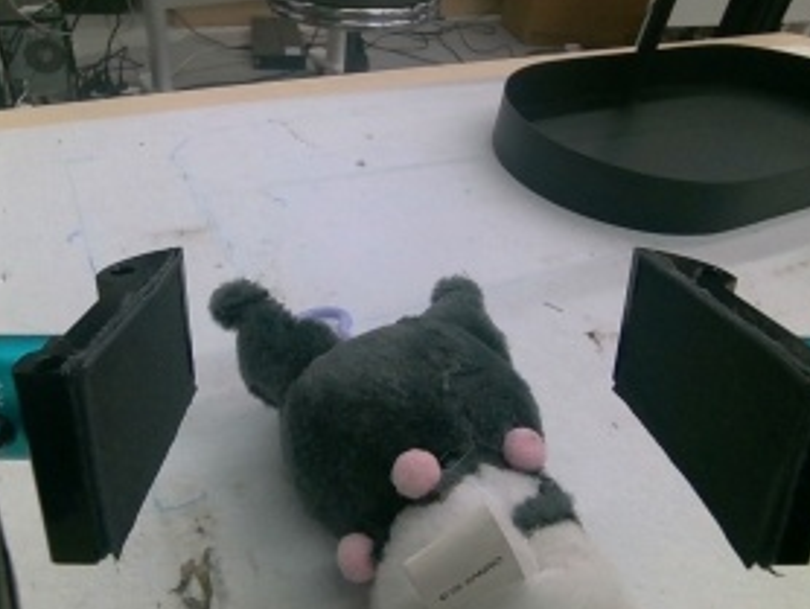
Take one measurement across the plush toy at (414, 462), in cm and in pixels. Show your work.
True size: about 6.0 cm
Edge pixels: (313, 511), (534, 406)
Apparent size = sqrt((534 - 313)^2 + (511 - 406)^2) = 245 px
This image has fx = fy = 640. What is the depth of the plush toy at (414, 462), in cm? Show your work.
Distance = focal length * true size / apparent size = 640 * 6.0 / 245 = 15.7 cm
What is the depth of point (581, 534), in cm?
12.8
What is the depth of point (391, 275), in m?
0.27
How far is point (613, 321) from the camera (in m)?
0.25
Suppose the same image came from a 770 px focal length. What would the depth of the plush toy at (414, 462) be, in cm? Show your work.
Distance = focal length * true size / apparent size = 770 * 6.0 / 245 = 18.9 cm
